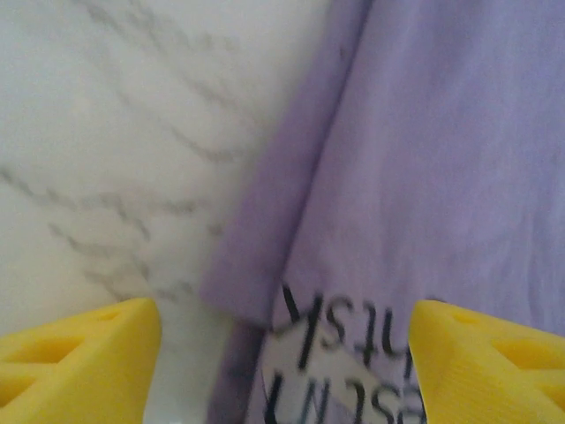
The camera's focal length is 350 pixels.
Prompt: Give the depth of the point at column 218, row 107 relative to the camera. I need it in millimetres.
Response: 94 mm

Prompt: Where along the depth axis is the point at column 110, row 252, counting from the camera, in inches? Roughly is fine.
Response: 3 in

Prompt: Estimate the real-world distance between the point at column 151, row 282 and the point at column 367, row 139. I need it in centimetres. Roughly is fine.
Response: 8 cm

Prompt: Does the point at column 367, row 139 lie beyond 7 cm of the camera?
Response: yes

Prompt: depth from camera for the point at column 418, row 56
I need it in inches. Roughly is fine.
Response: 5 in

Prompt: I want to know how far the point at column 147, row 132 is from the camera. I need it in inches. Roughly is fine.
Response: 3 in

